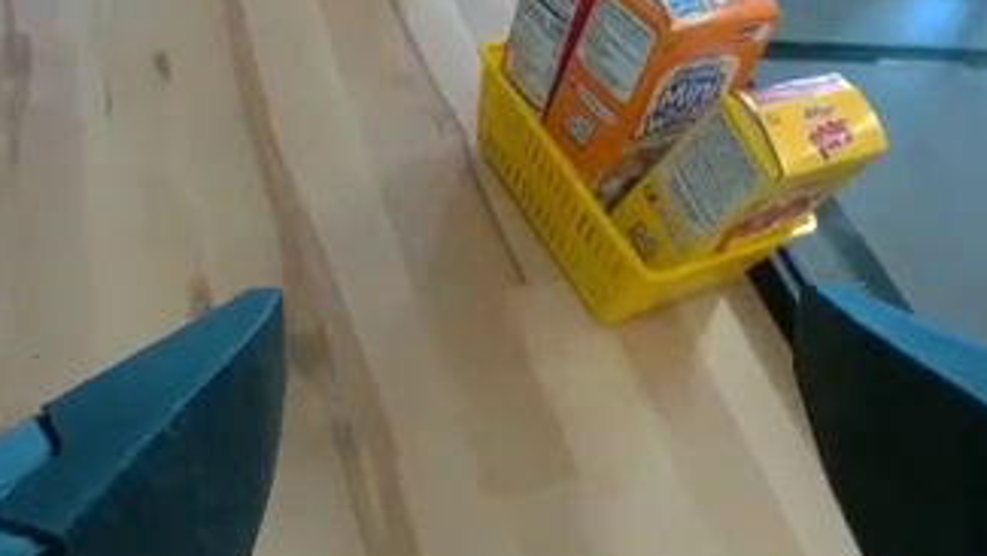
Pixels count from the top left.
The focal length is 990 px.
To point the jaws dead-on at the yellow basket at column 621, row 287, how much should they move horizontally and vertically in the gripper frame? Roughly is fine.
Right by 6 cm, then down by 15 cm.
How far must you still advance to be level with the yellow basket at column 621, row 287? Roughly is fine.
Approximately 30 cm.
